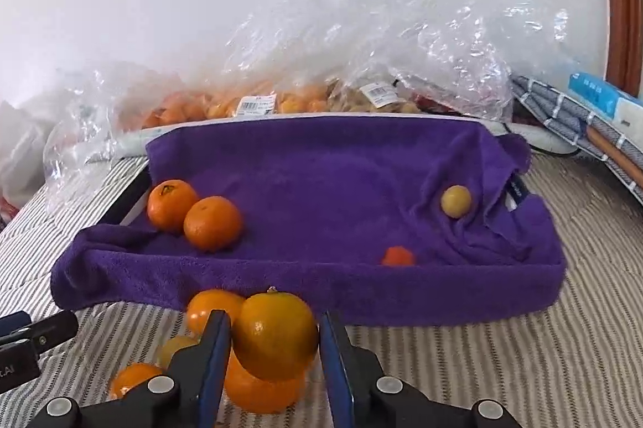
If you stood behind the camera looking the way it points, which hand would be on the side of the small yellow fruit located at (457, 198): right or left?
right
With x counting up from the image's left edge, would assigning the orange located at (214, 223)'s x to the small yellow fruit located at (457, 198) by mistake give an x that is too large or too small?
too small
